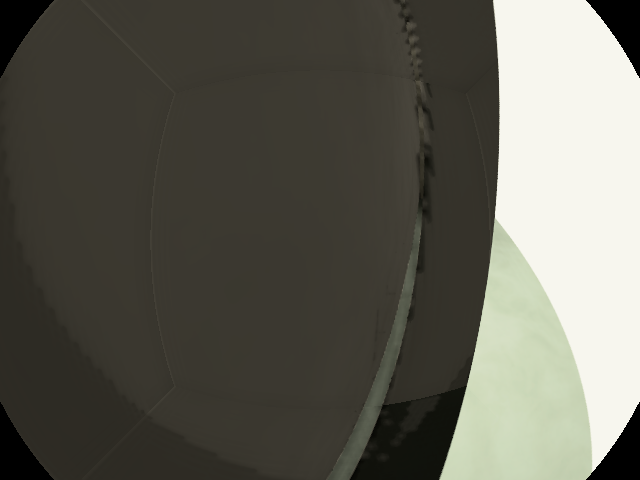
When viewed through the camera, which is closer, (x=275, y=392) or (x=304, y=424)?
(x=275, y=392)

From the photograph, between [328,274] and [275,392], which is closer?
[275,392]

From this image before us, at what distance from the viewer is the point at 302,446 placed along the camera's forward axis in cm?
13.9

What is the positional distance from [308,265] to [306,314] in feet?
0.095

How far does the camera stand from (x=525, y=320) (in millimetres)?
698

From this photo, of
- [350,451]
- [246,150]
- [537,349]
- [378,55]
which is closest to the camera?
[246,150]

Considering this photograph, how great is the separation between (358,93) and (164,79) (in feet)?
0.547

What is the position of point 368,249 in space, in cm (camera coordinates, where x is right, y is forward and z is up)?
(5.3, 23.1, -1.0)

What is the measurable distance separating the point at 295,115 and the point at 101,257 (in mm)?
89

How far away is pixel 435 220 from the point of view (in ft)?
0.281

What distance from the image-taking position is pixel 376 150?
8.80 inches

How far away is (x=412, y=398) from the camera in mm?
36

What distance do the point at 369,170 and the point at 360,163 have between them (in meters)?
0.032

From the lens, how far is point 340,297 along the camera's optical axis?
6.53 inches

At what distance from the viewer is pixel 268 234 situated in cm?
8.1

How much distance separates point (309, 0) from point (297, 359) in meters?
0.217

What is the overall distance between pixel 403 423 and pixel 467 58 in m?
0.065

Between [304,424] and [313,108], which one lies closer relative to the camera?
[313,108]

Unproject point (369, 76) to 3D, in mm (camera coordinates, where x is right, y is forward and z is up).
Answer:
(54, 183, 177)

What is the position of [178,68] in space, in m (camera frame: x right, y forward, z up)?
(-0.037, 0.035, 0.045)

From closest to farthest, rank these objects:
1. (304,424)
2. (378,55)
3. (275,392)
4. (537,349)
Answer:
1. (275,392)
2. (304,424)
3. (378,55)
4. (537,349)

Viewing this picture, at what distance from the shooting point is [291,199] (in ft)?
0.301

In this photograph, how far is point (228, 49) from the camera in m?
0.046
